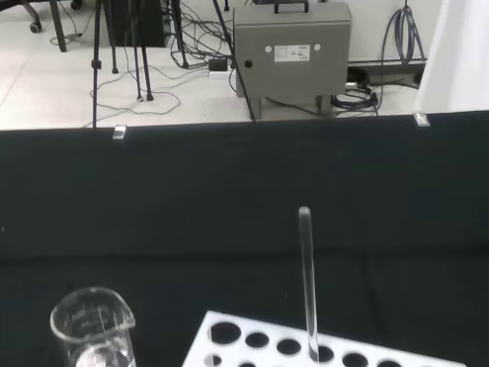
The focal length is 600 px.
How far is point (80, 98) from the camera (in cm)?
273.7
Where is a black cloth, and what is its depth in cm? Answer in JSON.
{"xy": [170, 217], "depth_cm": 82.1}
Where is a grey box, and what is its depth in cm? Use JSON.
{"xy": [291, 51], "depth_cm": 233.8}
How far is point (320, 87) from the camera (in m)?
2.430
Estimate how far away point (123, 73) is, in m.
2.927
